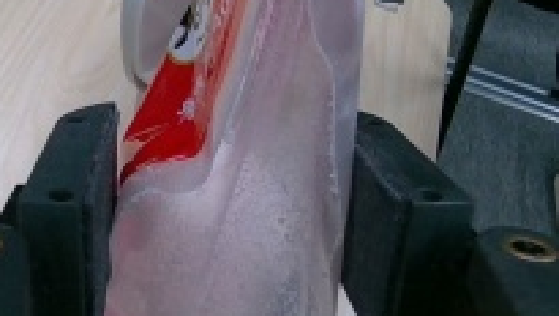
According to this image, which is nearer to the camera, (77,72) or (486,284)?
(486,284)

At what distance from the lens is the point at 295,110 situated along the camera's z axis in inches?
3.71

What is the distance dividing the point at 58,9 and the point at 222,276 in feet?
1.279

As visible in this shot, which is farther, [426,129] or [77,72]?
[426,129]

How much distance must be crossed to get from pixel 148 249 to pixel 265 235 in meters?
0.019

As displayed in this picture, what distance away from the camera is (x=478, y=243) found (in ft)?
0.272

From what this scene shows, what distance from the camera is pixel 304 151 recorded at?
0.311ft

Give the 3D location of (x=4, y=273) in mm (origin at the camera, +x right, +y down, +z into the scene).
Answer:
(-32, 14, 66)

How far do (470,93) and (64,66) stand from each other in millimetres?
1114

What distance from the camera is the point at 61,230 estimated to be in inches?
2.99

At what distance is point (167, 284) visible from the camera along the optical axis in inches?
3.72

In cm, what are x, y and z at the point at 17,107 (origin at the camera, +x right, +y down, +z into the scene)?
(-17.4, -3.4, 37.2)

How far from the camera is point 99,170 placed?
0.087 m

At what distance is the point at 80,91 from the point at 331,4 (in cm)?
33.2

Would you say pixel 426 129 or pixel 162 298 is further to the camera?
pixel 426 129

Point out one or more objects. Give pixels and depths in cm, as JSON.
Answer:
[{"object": "pouch", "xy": [244, 224], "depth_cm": 9.4}]

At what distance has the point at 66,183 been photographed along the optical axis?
0.080m

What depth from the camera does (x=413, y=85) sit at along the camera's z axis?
46.9cm
